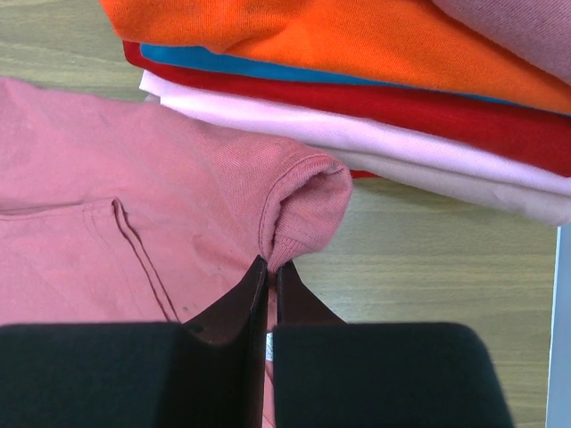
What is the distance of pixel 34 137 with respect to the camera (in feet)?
0.741

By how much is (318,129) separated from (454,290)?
6.65 inches

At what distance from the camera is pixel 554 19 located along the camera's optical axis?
0.089m

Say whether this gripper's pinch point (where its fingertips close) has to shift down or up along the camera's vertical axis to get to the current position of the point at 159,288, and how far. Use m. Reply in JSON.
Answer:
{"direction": "down", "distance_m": 0.027}

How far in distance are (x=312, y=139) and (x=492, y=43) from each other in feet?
0.284

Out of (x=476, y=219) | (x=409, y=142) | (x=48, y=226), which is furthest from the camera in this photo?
(x=476, y=219)

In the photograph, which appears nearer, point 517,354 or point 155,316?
point 155,316

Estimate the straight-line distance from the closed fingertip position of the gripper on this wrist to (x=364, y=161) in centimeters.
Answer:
7.9

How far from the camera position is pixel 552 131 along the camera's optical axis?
0.476ft

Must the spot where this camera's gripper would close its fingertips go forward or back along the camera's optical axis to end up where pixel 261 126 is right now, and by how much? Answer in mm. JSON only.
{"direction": "forward", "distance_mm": 28}

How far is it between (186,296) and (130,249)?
46mm

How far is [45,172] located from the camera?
0.738 ft

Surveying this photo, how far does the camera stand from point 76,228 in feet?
0.732

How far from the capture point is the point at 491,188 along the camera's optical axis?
0.603 ft

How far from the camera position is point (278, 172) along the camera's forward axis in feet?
0.435

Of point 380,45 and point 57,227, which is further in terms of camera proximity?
point 57,227

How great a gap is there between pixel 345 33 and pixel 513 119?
8.1 cm

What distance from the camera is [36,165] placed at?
22.5cm

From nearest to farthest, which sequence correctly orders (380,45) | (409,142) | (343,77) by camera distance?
(380,45)
(343,77)
(409,142)

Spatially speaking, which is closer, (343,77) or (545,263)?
(343,77)

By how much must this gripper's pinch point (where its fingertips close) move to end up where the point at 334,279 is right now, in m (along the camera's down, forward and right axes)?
(0.026, 0.103, 0.039)

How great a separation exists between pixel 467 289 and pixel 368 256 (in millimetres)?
79

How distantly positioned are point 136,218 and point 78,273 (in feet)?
0.177

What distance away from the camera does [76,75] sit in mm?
238

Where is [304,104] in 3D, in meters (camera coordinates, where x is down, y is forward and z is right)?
(-0.051, 0.161, 0.008)

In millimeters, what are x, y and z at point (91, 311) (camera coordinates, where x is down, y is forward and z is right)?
(64, 231, -131)

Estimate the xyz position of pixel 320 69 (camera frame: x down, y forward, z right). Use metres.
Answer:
(-0.055, 0.132, 0.012)
